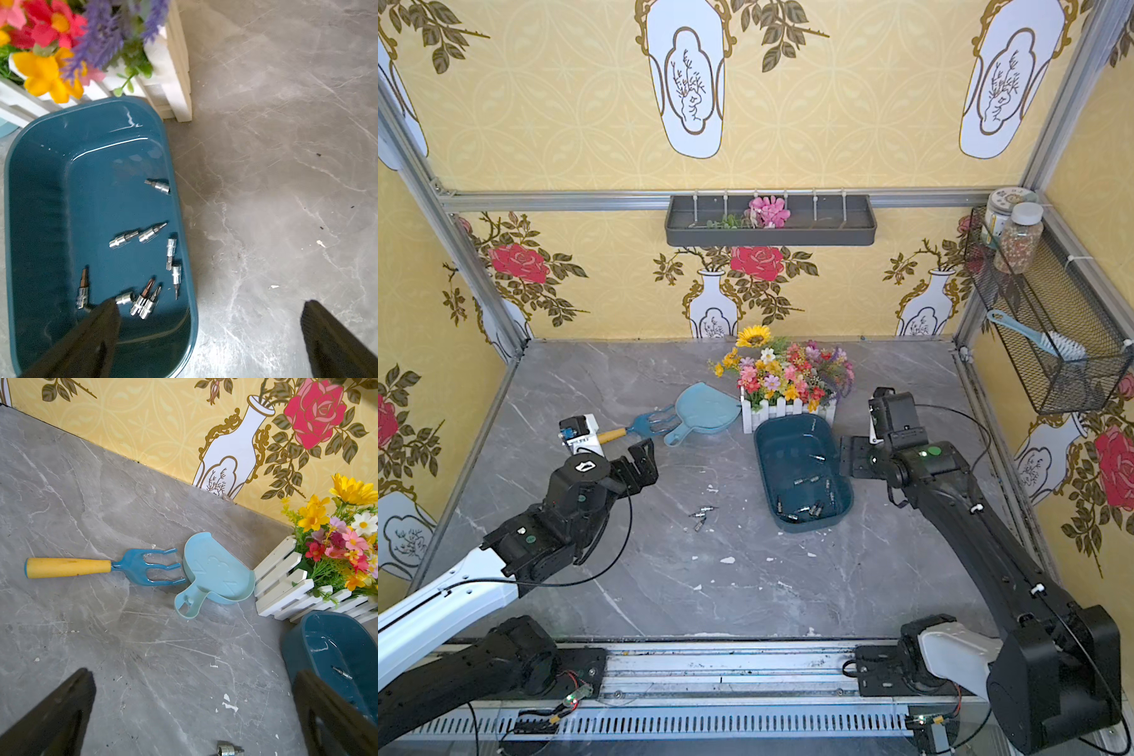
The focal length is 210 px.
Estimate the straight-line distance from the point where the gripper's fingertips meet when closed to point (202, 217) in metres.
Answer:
0.159

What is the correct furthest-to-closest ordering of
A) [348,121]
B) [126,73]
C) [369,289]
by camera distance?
[348,121], [369,289], [126,73]

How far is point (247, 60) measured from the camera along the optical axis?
275mm

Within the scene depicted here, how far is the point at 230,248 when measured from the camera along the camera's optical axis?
0.792 ft

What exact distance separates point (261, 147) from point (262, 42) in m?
0.136

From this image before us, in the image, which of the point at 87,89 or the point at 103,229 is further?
the point at 103,229

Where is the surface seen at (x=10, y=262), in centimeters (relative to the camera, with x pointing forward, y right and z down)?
(21.0, -16.2, 6.2)

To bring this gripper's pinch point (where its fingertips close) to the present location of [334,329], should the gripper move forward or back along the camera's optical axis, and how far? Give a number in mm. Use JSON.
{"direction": "back", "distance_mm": 25}

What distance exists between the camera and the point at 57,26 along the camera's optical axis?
0.124 m

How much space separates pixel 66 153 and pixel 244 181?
22.1 cm

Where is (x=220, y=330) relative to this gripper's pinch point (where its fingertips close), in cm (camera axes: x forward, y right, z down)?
(13.6, 2.7, 9.3)

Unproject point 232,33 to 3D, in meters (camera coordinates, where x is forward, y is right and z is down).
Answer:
(0.285, 0.061, -0.197)

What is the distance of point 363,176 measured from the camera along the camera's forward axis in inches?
8.95

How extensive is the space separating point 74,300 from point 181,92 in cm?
24.8

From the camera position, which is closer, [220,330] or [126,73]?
[126,73]

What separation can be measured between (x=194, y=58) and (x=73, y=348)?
1.005 feet

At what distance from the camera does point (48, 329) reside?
0.226m

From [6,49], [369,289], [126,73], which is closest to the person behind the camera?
[6,49]

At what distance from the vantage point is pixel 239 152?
0.844 ft

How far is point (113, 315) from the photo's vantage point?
0.098m

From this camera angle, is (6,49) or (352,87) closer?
(6,49)

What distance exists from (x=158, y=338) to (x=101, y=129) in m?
0.226

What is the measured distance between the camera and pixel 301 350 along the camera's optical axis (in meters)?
0.213

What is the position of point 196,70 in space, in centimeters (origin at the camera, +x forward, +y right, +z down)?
(28.5, 1.2, -14.8)

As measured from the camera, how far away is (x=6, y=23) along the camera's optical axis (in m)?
0.133

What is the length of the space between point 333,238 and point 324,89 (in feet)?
0.554

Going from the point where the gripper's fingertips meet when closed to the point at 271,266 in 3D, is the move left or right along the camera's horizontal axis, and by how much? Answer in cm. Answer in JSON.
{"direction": "right", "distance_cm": 8.4}
